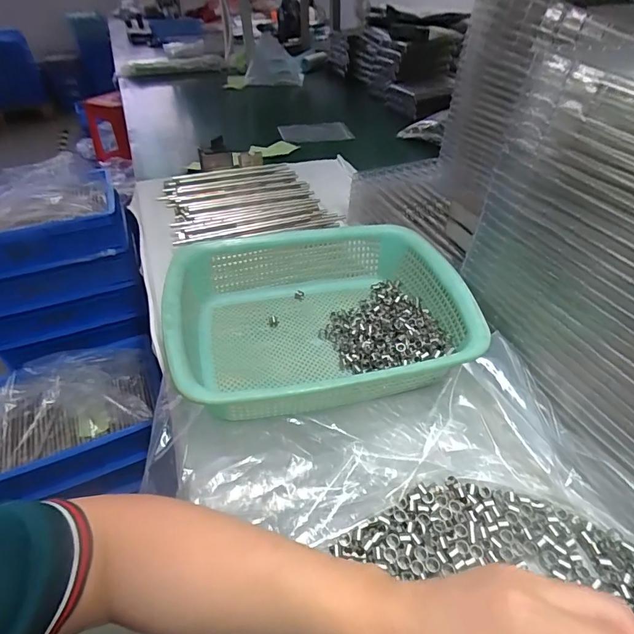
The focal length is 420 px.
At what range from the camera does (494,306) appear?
0.417 meters

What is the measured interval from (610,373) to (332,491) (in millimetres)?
237

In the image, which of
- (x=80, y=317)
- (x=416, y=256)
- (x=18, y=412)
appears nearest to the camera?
(x=416, y=256)

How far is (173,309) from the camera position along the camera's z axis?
0.391 metres

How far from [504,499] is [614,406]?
0.370 ft

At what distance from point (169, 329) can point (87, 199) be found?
0.864 meters

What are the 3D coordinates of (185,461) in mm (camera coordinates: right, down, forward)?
(-114, 126, 365)

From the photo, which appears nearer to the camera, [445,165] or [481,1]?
[481,1]

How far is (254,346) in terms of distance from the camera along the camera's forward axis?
47.6 cm

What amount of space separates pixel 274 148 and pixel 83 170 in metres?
0.541

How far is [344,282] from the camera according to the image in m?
0.537

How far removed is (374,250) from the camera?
0.528 meters

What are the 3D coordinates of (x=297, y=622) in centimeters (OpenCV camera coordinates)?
(-1.1, 17.0, 23.3)

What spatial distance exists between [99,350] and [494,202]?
1006 mm

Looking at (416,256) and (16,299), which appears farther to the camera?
(16,299)

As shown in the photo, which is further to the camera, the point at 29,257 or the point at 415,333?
the point at 29,257

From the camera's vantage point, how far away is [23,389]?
3.078 ft

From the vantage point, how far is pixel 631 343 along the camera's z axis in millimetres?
308

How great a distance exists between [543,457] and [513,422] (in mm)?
34

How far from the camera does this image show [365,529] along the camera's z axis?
0.320m

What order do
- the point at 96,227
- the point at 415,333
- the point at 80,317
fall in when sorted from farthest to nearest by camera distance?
the point at 80,317
the point at 96,227
the point at 415,333

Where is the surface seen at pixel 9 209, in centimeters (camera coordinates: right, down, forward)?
(-74.3, -26.1, 101.1)

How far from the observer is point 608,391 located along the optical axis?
33.0 centimetres
